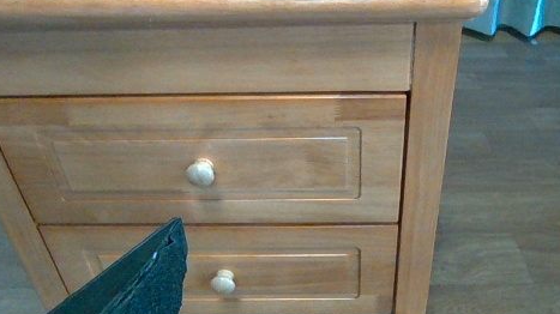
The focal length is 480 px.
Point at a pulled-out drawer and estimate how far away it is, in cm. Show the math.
Position in the image: (220, 158)
Opposite edges: (8, 161), (402, 158)
Apparent span = √((402 − 8)² + (161 − 158)²) = 394 px
Real span ≈ 36.9 cm
Distance = focal length × real span ÷ apparent span = 480 × 36.9 ÷ 394 = 45.0 cm
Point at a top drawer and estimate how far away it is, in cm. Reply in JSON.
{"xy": [355, 58], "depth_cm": 38.5}
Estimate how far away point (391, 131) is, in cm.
42.2
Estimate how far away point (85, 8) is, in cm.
35.4
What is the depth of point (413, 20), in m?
0.362
